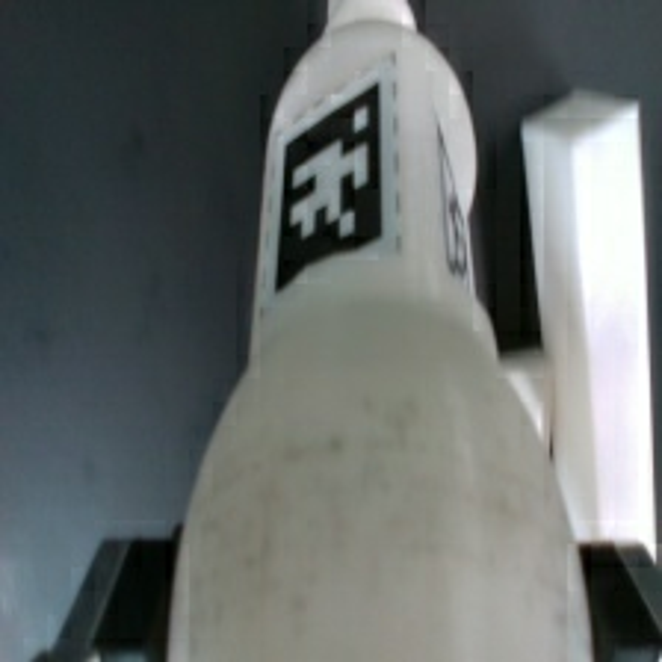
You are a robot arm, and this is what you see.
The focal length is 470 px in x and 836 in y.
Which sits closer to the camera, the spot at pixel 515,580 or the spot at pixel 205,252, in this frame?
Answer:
spot at pixel 515,580
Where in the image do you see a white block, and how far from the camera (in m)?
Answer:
586,267, 0.141 m
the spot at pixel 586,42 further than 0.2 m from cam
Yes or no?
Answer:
no
